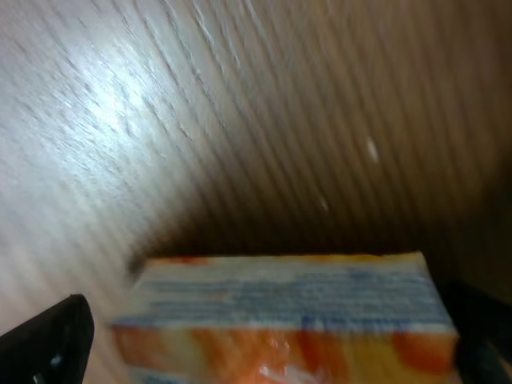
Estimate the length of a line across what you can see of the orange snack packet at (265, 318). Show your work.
True size ≈ 7.1 cm
Endpoints: (117, 318), (449, 318)
Apparent size = 449 - 117 = 332 px
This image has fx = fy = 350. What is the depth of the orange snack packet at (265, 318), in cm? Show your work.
Depth = focal length × true size / apparent size = 350 × 7.1 / 332 = 7.5 cm
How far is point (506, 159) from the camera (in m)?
0.080
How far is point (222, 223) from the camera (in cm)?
9.6
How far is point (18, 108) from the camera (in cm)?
9.1
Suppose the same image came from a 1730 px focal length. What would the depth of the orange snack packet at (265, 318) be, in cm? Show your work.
Depth = focal length × true size / apparent size = 1730 × 7.1 / 332 = 37.0 cm
